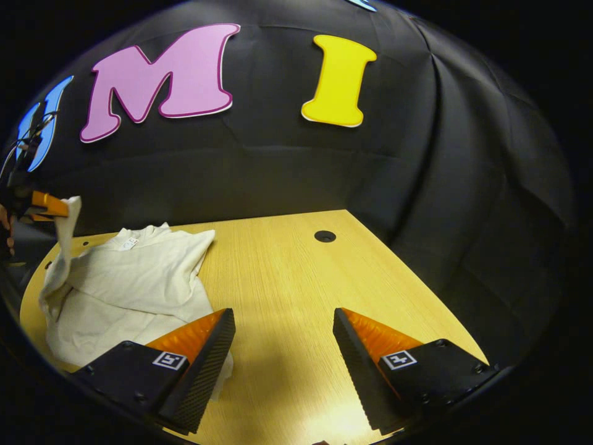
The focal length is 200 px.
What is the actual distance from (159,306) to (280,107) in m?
0.486

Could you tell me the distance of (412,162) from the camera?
513 millimetres

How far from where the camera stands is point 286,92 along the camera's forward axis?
33.2 centimetres

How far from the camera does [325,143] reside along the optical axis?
1.458ft

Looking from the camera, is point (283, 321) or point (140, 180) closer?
point (283, 321)

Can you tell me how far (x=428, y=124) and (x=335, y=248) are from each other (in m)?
0.527

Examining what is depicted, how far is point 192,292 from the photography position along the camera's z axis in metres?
0.279

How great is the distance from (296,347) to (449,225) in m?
0.572

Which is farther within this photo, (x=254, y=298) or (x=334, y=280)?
(x=334, y=280)

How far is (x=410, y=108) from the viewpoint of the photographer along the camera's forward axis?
411 mm

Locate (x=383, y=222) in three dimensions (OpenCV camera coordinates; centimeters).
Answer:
(30.3, -0.3, 64.4)

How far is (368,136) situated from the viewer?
45.6cm

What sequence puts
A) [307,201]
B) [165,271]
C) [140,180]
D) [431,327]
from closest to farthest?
[431,327], [165,271], [140,180], [307,201]

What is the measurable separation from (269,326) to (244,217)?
362 mm

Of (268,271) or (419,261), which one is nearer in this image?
(268,271)

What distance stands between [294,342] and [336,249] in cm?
24.8

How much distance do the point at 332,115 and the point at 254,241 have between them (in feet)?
1.246

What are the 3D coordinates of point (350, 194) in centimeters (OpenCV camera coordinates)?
(16.6, -9.5, 58.4)

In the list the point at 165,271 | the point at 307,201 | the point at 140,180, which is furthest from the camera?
the point at 307,201

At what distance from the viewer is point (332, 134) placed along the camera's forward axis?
0.430 m

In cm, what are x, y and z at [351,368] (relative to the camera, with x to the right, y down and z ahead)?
(3.5, 9.6, 8.3)

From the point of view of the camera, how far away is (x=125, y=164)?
1.007 feet

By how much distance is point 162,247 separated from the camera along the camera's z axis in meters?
0.372
